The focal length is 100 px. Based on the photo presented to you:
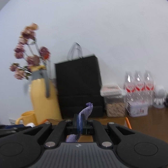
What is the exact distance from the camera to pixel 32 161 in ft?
0.104

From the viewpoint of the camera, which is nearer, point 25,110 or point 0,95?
point 25,110

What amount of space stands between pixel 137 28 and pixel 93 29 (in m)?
0.290

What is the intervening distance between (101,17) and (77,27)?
177 millimetres

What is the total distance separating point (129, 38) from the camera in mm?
497

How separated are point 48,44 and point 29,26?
1.017ft

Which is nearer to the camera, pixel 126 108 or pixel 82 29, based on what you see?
pixel 126 108

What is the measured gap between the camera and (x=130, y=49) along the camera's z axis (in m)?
0.507

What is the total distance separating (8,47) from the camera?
0.778 m

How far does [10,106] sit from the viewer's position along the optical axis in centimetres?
89.2

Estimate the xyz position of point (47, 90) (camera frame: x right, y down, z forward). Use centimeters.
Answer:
(-15.9, 2.5, 39.5)

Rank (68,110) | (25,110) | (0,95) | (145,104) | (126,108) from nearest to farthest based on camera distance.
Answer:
(145,104), (126,108), (68,110), (25,110), (0,95)

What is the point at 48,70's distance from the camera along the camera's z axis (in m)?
0.664

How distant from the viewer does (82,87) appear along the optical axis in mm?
502

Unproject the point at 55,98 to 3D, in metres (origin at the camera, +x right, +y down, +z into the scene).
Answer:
(-0.142, 0.073, 0.468)

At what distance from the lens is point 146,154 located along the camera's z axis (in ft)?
0.117

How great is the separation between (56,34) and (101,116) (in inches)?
24.54

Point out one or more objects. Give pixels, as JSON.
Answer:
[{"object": "purple knitted cloth", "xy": [86, 112]}]
